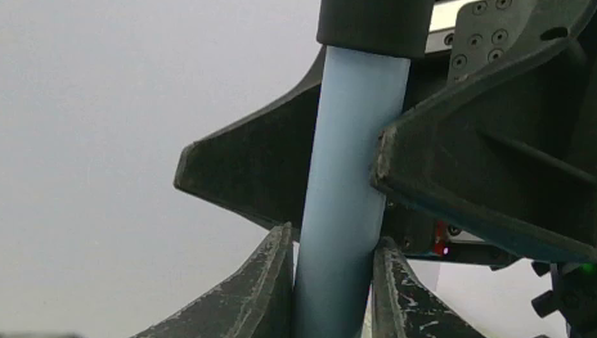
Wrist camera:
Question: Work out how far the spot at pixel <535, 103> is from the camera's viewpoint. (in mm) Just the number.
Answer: 142

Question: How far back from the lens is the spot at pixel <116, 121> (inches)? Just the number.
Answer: 22.5

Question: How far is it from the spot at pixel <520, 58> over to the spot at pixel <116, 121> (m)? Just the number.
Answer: 0.493

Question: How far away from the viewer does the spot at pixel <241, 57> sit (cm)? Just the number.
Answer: 63.0

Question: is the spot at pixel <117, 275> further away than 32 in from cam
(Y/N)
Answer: N

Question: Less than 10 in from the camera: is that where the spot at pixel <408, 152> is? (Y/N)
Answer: Y

